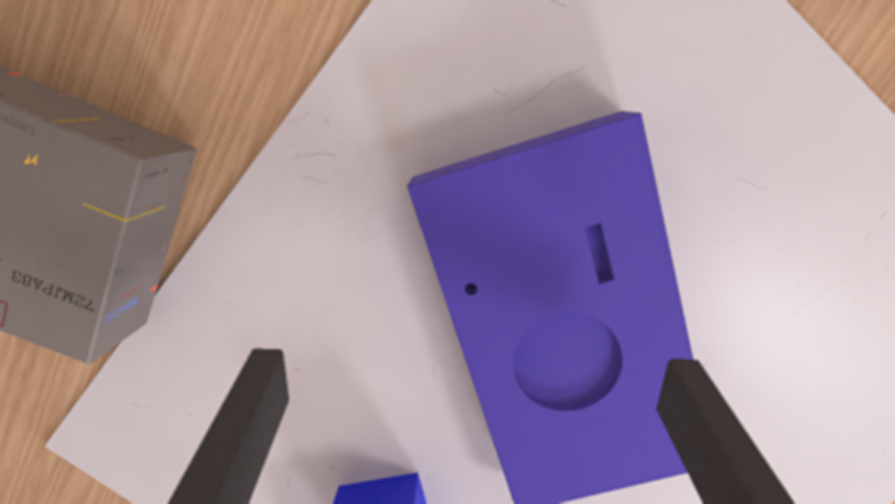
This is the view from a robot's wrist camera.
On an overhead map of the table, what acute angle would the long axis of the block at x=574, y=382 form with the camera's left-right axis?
72 deg
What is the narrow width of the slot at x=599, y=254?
0.5 cm
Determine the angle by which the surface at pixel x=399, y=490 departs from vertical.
0 deg
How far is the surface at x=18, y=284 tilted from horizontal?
0 deg
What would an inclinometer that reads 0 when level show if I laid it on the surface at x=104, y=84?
0 deg
